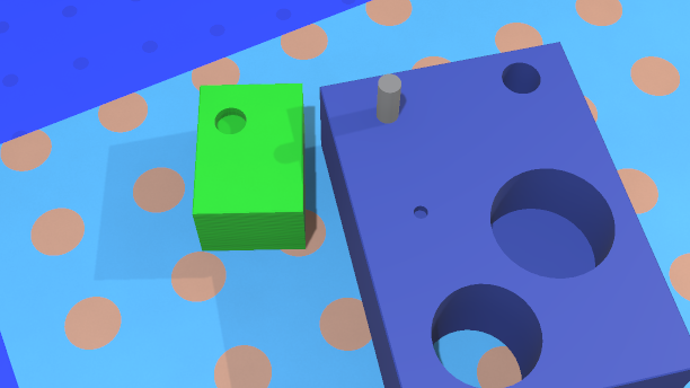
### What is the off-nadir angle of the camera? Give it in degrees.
29

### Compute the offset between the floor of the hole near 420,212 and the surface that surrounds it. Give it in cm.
0.4

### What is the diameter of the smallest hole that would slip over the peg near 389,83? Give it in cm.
0.9

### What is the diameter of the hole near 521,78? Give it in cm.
1.6

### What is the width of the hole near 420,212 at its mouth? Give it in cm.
0.5

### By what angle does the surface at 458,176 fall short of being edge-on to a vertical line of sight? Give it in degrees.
90

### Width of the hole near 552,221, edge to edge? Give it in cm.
4.6

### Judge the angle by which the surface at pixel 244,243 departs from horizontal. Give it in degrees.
90

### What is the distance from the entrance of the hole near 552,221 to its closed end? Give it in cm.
3.2

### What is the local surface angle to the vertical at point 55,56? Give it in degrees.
90

